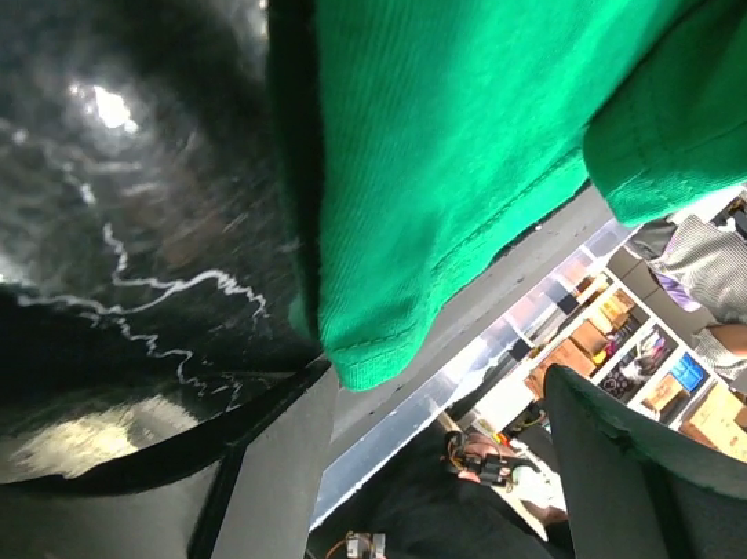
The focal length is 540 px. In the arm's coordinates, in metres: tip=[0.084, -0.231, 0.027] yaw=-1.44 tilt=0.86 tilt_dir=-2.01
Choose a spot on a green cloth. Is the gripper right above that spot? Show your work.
Green cloth: at (470, 79)
Where the gripper would land: (387, 319)
Error right in the picture ≈ 0.017 m
Error up in the picture ≈ 0.097 m
Picture right, in the arm's axes = (cos(yaw), sin(yaw)) = (cos(-1.44), sin(-1.44)) = (0.130, -0.991)
Picture up, in the arm's axes = (-sin(yaw), cos(yaw)) = (0.991, 0.130)
Move = error right * picture right + error up * picture up = 0.017 * (0.130, -0.991) + 0.097 * (0.991, 0.130) = (0.098, -0.004) m
New position = tip + move = (0.084, -0.231) + (0.098, -0.004) = (0.182, -0.235) m
Distance to move = sqrt(0.098^2 + (-0.004)^2) = 0.098 m
Lined up (within 0.02 m)? 0.098 >= 0.02, so no
